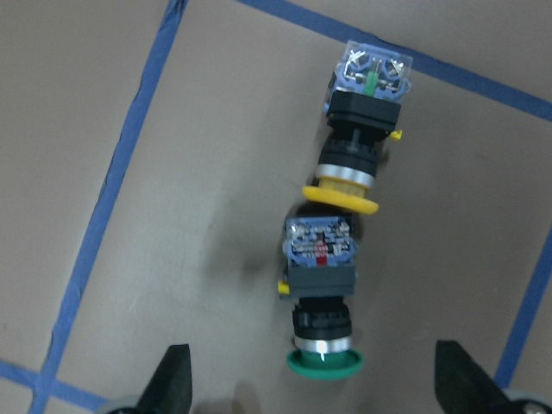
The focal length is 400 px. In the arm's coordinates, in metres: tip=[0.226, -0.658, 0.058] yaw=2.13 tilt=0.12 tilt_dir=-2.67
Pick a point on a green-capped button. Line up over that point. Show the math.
Green-capped button: pixel (321, 332)
Going straight down, the gripper lands at: (304, 327)
Gap right in the picture ≈ 0.008 m
Gap up in the picture ≈ -0.002 m
Picture right, in the arm's axes = (cos(yaw), sin(yaw)) = (cos(2.13), sin(2.13)) = (-0.531, 0.848)
Picture up, in the arm's axes = (-sin(yaw), cos(yaw)) = (-0.848, -0.531)
Move = gap right × picture right + gap up × picture up = 0.008 × (-0.531, 0.848) + (-0.002) × (-0.848, -0.531) = (-0.003, 0.008) m
Goal = tip + move = (0.226, -0.658) + (-0.003, 0.008) = (0.223, -0.650) m
Length of the move = √((-0.003)² + 0.008²) = 0.009 m
Already lined up (within 0.02 m)? 0.009 < 0.02, so yes
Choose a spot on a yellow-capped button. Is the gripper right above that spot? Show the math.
Yellow-capped button: pixel (354, 147)
Going straight down, the gripper lands at: (304, 327)
Gap right in the picture ≈ 0.025 m
Gap up in the picture ≈ 0.086 m
Picture right, in the arm's axes = (cos(yaw), sin(yaw)) = (cos(2.13), sin(2.13)) = (-0.531, 0.848)
Picture up, in the arm's axes = (-sin(yaw), cos(yaw)) = (-0.848, -0.531)
Move = gap right × picture right + gap up × picture up = 0.025 × (-0.531, 0.848) + 0.086 × (-0.848, -0.531) = (-0.086, -0.024) m
Goal = tip + move = (0.226, -0.658) + (-0.086, -0.024) = (0.140, -0.682) m
Length of the move = √((-0.086)² + (-0.024)²) = 0.089 m
Lined up (within 0.02 m)? 0.089 ≥ 0.02, so no
